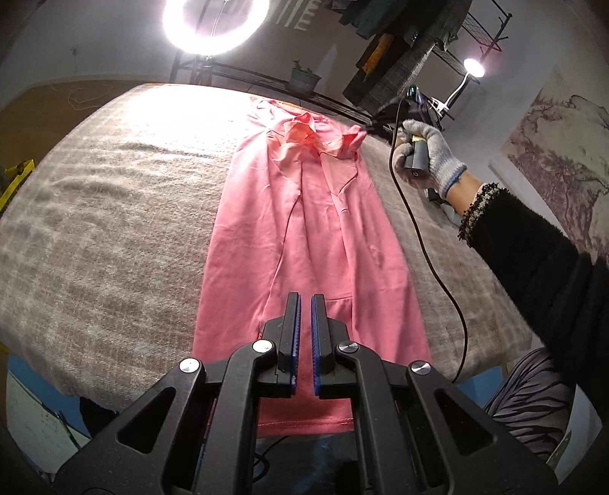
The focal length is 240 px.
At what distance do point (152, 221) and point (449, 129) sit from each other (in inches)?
77.82

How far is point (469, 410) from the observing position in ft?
0.140

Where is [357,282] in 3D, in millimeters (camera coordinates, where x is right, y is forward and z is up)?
(54, 235, -37)

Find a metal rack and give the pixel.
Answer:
(452, 60)

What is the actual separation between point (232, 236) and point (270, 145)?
0.634 ft

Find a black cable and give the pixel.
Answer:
(427, 258)

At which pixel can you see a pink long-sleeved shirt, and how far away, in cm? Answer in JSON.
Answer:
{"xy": [308, 236], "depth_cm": 25.6}

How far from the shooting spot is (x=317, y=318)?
9.8 cm

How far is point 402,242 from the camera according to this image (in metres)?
0.331

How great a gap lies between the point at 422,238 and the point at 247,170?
29.9 centimetres

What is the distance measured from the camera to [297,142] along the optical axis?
0.354 meters

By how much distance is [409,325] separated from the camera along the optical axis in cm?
22.8

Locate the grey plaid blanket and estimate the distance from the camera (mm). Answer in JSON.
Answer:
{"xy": [106, 228], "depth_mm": 169}

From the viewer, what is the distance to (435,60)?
1.018 meters

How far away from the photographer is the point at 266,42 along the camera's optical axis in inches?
39.13

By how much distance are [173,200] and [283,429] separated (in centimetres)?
23.8

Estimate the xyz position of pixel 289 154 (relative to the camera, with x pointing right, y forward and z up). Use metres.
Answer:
(-0.023, 0.329, 0.137)

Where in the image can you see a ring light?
[216,22]

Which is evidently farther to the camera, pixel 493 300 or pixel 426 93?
pixel 426 93

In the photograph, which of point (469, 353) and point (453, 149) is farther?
point (453, 149)

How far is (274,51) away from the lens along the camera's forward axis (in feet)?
3.452

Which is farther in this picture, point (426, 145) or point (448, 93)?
point (448, 93)
